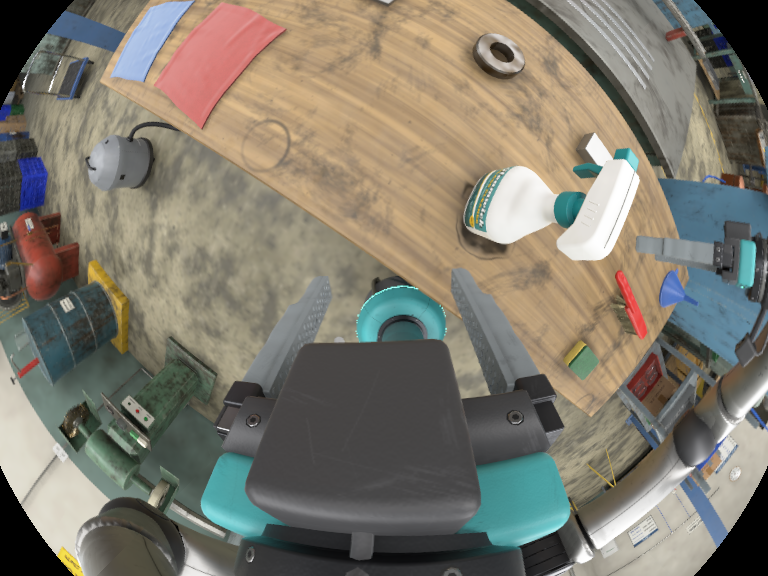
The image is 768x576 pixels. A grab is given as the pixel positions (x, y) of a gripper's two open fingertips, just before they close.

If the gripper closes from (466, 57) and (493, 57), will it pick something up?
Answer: Yes

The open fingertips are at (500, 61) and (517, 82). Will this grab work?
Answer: Yes

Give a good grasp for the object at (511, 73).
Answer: [[472, 71], [495, 54]]

